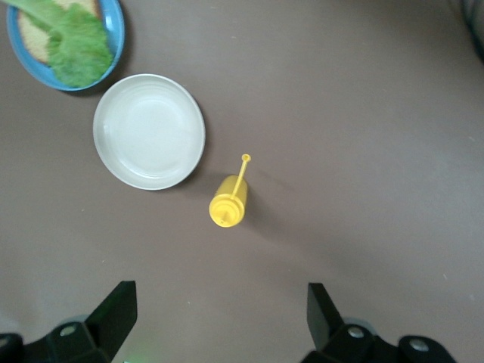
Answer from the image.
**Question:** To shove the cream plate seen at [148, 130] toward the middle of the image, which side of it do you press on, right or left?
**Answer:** left

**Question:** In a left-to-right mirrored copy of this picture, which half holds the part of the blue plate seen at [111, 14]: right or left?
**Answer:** right

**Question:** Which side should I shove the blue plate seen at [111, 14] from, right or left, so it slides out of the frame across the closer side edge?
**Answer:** right

